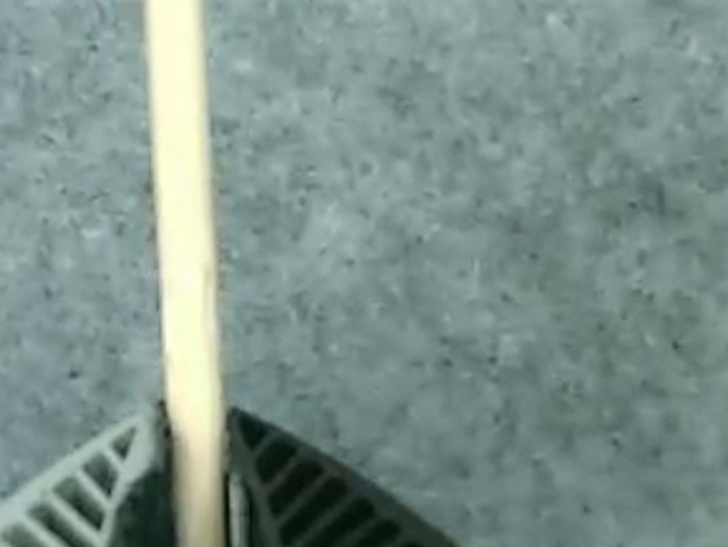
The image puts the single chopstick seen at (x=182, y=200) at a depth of 13 cm.
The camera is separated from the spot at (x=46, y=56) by 14 cm.
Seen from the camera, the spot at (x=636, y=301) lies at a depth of 15 cm.
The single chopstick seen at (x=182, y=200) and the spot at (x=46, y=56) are 3 cm apart.
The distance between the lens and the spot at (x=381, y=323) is 14 cm.
